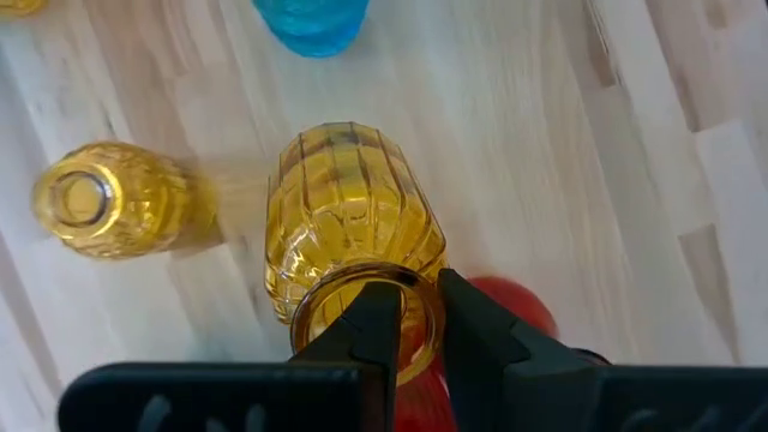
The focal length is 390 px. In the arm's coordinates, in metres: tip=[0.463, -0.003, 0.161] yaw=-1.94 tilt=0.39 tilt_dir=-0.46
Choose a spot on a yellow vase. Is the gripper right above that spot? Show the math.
Yellow vase: pixel (353, 229)
Going straight down, the gripper lands at: (422, 287)
Error right in the picture ≈ -0.019 m
Error up in the picture ≈ 0.016 m
Picture right, in the arm's axes = (cos(yaw), sin(yaw)) = (cos(-1.94), sin(-1.94)) = (-0.361, -0.933)
Picture up, in the arm's axes = (-sin(yaw), cos(yaw)) = (0.933, -0.361)
Move = error right · picture right + error up · picture up = -0.019 · (-0.361, -0.933) + 0.016 · (0.933, -0.361) = (0.022, 0.012) m
Target = tip + move = (0.463, -0.003) + (0.022, 0.012) = (0.485, 0.009) m
Length of the move = √(0.022² + 0.012²) = 0.025 m
Lined up (within 0.02 m)? 0.025 ≥ 0.02, so no
